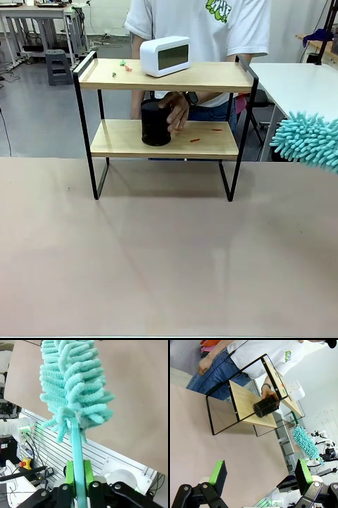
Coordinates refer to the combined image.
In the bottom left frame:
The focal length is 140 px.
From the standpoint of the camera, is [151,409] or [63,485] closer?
[63,485]

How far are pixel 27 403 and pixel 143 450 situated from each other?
0.67 metres

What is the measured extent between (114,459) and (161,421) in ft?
1.02

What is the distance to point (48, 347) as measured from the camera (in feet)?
0.56

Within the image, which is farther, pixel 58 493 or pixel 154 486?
pixel 154 486

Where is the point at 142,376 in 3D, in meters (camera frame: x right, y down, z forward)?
(0.188, -0.151, 0.400)

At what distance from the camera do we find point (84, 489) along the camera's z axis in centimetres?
12.3

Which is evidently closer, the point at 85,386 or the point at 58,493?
the point at 58,493

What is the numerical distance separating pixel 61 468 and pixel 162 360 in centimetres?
77.5

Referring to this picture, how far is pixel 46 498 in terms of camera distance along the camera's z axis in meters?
0.10

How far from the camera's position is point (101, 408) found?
15.4cm

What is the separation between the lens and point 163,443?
14.70 inches

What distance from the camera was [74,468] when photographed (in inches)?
5.22

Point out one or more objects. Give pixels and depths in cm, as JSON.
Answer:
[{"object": "teal duster", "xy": [71, 382], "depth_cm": 14.5}]

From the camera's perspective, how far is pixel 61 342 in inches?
5.97

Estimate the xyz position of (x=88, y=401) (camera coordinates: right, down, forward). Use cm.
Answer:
(0.5, -2.5, 15.4)

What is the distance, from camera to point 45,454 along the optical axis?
0.92m

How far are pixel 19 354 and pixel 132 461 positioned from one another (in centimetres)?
97.9
